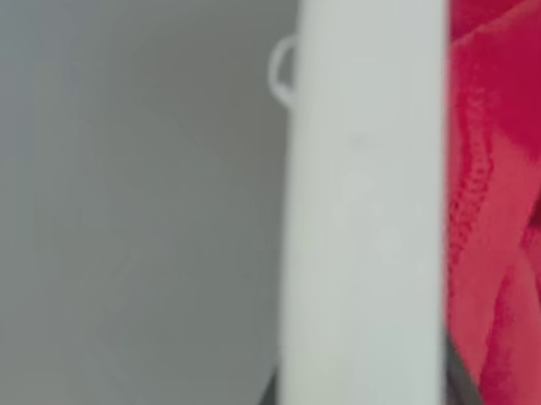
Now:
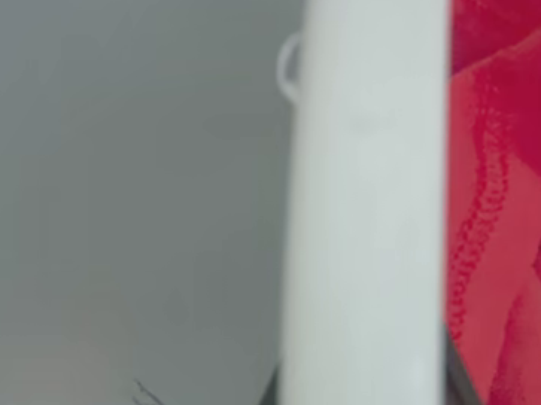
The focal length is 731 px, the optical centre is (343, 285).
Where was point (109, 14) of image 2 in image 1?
[83, 140]
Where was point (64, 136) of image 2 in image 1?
[8, 370]
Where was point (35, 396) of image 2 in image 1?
out of view
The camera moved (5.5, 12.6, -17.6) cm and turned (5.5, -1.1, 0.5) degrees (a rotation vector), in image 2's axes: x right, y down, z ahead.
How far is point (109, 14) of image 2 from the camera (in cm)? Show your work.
In image 1: (83, 140)
Lens distortion: small
Corrected for the turn = (83, 140) rotated by (-5.5, 1.1, -0.5) degrees = (101, 215)
Disparity in y = 215 - 14 = 201 px
Pixels from centre = 215 - 285 = -70 px
Depth = (focal length * move down - pixels from centre * move ahead) / disparity = (731 * 12.6 - (-70) * (-17.6)) / 201 = (9210.6 - 1232) / 201 = 7978.6 / 201 = 39.7 cm
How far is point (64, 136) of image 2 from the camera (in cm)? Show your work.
In image 1: (8, 370)
Lens distortion: small
Corrected for the turn = (8, 370) rotated by (-5.5, 1.1, -0.5) degrees = (21, 444)
Disparity in y = 444 - 136 = 308 px
Pixels from centre = 444 - 285 = 159 px
Depth = (focal length * move down - pixels from centre * move ahead) / disparity = (731 * 12.6 - 159 * (-17.6)) / 308 = (9210.6 - (-2798.4)) / 308 = 12009 / 308 = 39.0 cm
